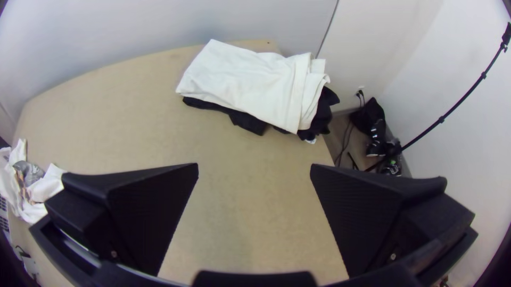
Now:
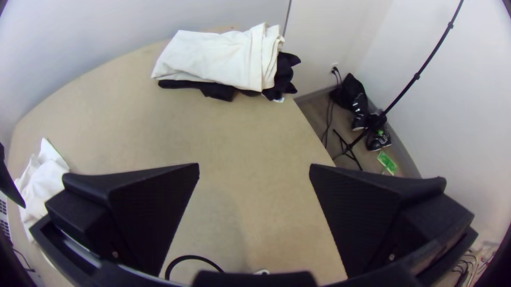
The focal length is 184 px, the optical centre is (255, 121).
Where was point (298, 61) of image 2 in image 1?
[337, 101]
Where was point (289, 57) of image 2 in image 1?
[328, 93]
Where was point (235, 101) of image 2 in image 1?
[266, 136]
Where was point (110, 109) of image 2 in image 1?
[127, 118]
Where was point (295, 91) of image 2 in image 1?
[328, 132]
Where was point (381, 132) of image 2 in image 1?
[393, 162]
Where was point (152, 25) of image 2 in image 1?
[182, 26]
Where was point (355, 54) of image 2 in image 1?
[382, 80]
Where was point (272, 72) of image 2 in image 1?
[311, 115]
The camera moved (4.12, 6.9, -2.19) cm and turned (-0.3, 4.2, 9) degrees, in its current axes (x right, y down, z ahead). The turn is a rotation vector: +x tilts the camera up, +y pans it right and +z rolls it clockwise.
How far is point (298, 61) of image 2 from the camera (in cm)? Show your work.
Same point in image 1: (337, 101)
Lens distortion: too large to triangulate
Depth ≈ 40.4 cm
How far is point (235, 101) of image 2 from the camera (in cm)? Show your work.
Same point in image 1: (266, 136)
Lens distortion: small
Corrected for the turn = (266, 136) rotated by (0.3, -4.2, -9) degrees = (255, 134)
Parallax in y = 134 − 101 = 33 px
Pixels from centre = 134 − 121 = 13 px
Depth = (focal length × move down − pixels from centre × move ahead) / parallax = (184 × 6.9 − 13 × (-2.19)) / 33 = (1269.6 − (-28.47)) / 33 = 1298.07 / 33 = 39.3 cm
